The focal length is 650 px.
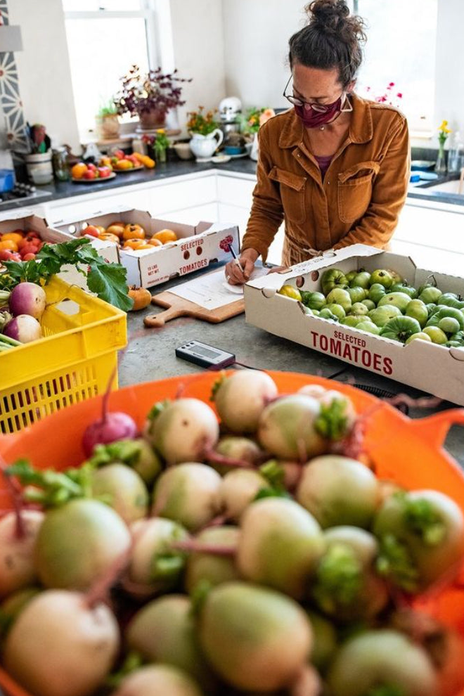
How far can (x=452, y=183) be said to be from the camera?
362cm

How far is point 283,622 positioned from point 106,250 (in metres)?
1.62

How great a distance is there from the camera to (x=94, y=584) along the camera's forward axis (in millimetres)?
582

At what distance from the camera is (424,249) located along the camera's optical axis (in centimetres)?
335

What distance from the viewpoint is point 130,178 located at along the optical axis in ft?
13.2

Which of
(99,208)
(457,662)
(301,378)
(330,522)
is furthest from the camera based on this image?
(99,208)

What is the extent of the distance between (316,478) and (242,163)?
386 centimetres

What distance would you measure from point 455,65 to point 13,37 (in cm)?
239

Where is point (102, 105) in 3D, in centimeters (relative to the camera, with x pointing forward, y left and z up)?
(463, 91, 171)

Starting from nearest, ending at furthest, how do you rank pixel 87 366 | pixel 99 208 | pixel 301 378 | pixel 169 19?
pixel 301 378 → pixel 87 366 → pixel 99 208 → pixel 169 19

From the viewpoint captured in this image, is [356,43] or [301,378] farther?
[356,43]

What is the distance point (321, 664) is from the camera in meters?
0.56

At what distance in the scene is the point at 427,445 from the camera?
2.61ft

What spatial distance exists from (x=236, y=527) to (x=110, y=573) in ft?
0.49

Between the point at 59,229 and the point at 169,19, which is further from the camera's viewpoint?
the point at 169,19

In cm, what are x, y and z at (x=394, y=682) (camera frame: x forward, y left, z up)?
(52, -13, -27)

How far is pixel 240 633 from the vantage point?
52 centimetres

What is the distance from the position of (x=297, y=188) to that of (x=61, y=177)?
2.35 meters

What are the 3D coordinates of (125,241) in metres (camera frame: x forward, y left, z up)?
(2.43, 0.40, 0.40)

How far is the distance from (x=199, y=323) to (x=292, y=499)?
1131 mm

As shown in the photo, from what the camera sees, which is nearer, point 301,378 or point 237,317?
point 301,378

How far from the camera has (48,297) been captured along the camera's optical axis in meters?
1.51

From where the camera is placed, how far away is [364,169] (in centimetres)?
205
